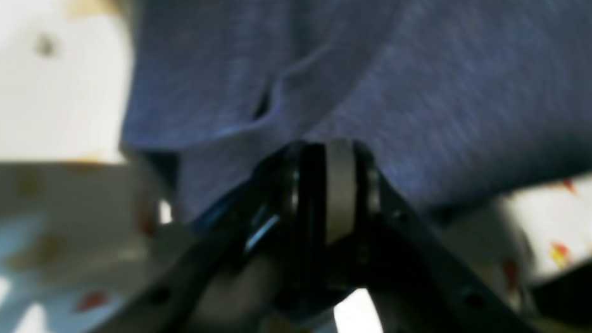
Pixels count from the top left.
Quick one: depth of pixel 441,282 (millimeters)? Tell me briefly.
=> Depth: 62 mm.
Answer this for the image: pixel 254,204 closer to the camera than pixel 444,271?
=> Nope
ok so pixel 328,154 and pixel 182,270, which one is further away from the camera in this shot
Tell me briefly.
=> I think pixel 328,154.
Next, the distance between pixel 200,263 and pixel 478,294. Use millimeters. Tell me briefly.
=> ~55 mm
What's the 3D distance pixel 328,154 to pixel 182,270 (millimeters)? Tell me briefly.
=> Just about 47 mm.
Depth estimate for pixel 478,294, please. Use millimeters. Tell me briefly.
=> The depth is 59 mm.
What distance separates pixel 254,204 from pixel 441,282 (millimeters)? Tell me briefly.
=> 51 mm or so.
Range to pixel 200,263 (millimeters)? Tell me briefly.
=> 72 mm or so.
